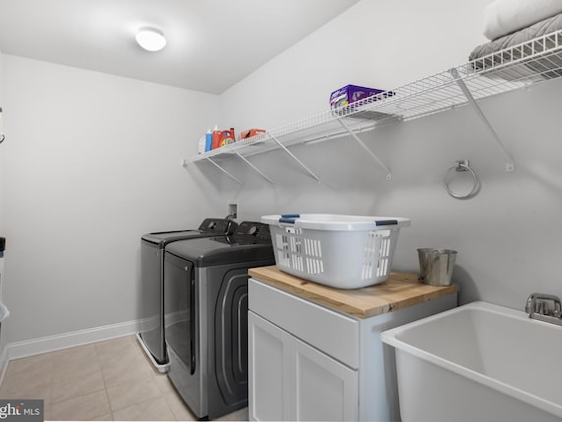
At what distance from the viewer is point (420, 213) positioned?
161cm

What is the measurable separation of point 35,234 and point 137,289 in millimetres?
937

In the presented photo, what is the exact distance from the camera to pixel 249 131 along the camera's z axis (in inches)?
98.2

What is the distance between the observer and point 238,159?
318 centimetres

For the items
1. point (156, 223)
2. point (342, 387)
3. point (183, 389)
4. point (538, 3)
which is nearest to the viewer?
point (538, 3)

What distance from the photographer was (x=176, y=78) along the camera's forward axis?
3154 millimetres

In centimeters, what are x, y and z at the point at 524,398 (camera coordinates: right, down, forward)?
(54, 41, 72)

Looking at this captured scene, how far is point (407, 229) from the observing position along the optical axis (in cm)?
167

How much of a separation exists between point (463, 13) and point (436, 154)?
0.60 m

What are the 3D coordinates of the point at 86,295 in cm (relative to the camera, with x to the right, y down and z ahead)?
(-169, 74, 297)

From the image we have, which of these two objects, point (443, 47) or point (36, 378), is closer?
point (443, 47)

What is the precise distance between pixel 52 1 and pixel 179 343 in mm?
2148

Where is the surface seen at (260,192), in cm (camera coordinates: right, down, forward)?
(-18, -16, 290)

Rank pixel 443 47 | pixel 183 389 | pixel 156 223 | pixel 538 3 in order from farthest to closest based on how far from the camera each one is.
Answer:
pixel 156 223 > pixel 183 389 > pixel 443 47 > pixel 538 3

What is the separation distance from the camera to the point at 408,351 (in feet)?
3.16

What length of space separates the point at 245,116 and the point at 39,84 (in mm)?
1668

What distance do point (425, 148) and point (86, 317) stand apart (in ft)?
9.88

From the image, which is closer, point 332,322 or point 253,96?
point 332,322

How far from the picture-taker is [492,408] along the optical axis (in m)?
0.79

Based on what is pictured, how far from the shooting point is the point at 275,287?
1.51 meters

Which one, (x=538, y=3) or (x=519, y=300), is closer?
(x=538, y=3)

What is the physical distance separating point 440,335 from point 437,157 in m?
0.78

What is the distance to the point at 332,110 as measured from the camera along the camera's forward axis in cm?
157
